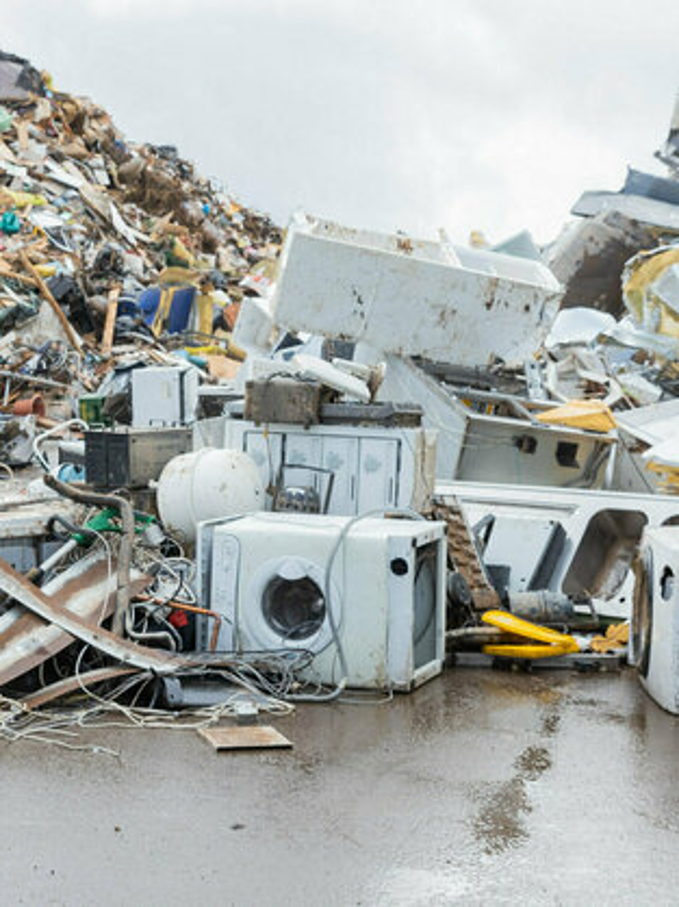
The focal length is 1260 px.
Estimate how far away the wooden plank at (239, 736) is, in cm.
534.8
